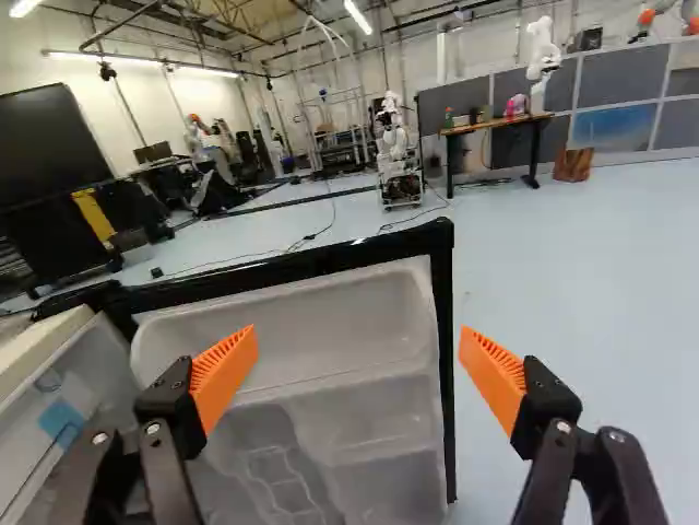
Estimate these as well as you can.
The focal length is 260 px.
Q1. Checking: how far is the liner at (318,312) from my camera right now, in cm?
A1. I'd estimate 33.4 centimeters.

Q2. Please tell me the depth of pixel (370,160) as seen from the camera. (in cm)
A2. Approximately 559.6 centimeters.

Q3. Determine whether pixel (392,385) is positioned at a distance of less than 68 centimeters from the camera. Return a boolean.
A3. true

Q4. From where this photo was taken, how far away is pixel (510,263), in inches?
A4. Looks like 66.5 inches.

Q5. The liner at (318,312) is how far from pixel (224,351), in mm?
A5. approx 191 millimeters

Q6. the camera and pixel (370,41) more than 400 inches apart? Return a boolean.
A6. false

